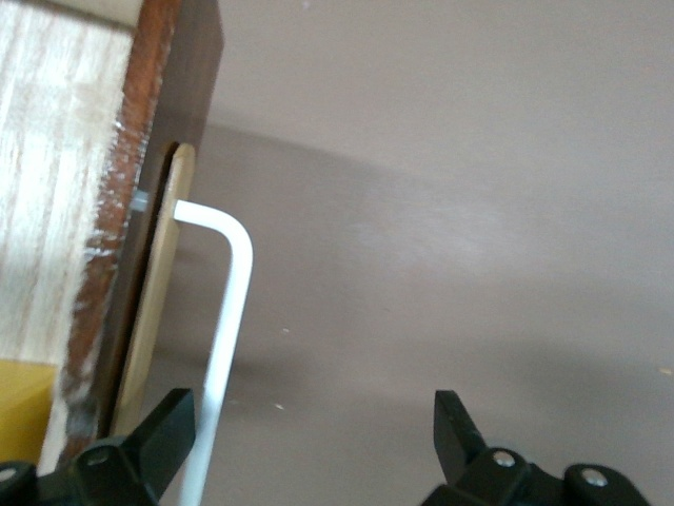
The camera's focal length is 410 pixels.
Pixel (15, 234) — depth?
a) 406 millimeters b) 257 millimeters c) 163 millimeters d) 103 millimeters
c)
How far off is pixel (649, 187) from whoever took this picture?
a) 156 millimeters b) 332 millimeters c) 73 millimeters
b)
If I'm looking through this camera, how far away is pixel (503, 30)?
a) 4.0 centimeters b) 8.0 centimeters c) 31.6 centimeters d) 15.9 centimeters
c)
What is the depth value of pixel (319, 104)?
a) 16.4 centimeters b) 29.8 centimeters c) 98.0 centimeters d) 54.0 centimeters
b)
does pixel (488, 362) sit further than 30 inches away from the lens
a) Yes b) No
b)
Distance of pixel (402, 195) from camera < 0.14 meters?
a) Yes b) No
b)
